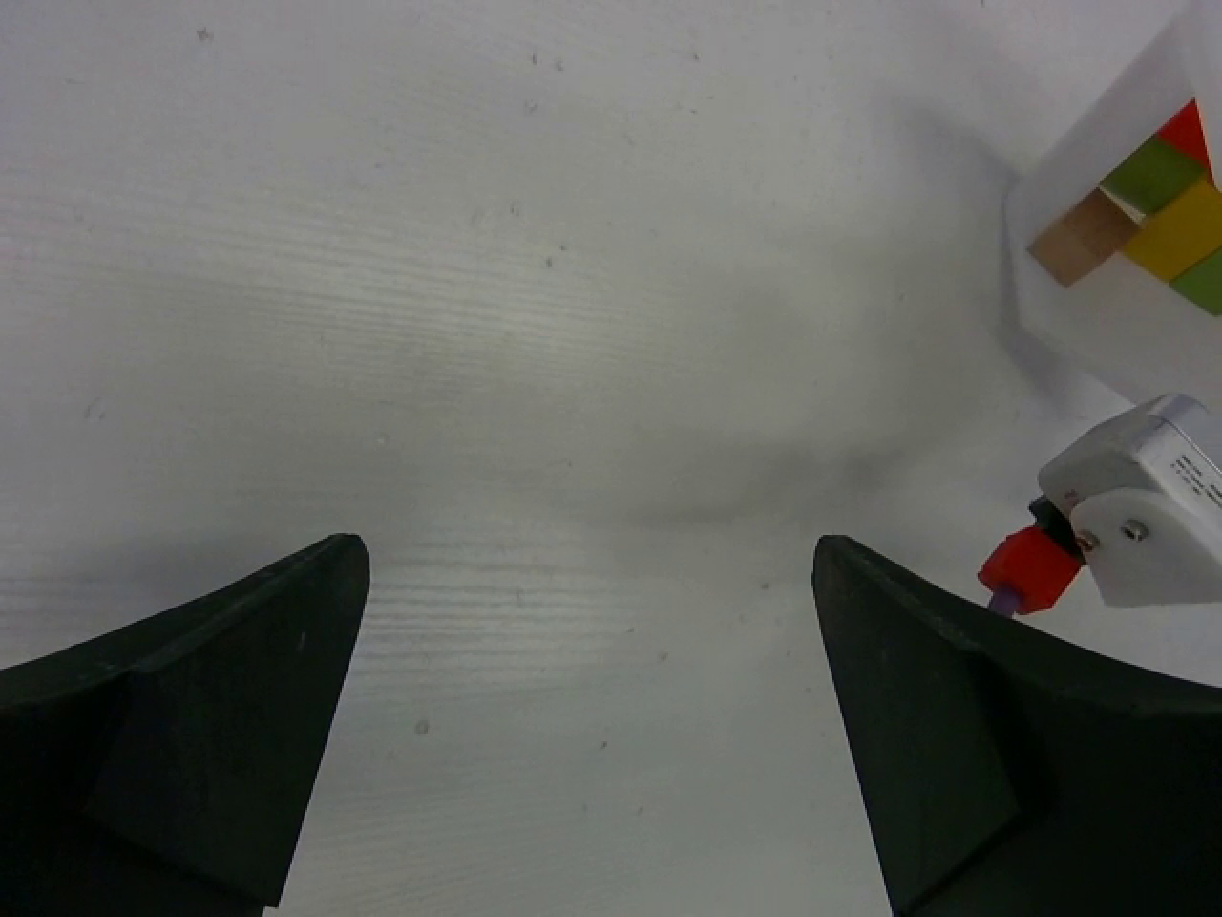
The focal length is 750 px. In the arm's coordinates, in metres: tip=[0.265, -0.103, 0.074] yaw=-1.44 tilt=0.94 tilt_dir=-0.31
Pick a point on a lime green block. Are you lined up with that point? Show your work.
Lime green block: at (1156, 172)
Where the gripper would land if lowered vertically: (453, 541)
Offset right in the image ≈ 0.240 m
Offset up in the image ≈ 0.131 m
Image right, in the arm's axes = (cos(yaw), sin(yaw)) = (cos(-1.44), sin(-1.44)) = (0.130, -0.991)
Image up, in the arm's axes = (-sin(yaw), cos(yaw)) = (0.991, 0.130)
Move = offset right × image right + offset up × image up = 0.240 × (0.130, -0.991) + 0.131 × (0.991, 0.130) = (0.161, -0.221) m
Goal = tip + move = (0.265, -0.103) + (0.161, -0.221) = (0.426, -0.324) m
Length of the move = √(0.161² + (-0.221)²) = 0.273 m
Lined up (within 0.02 m)? 0.273 ≥ 0.02, so no
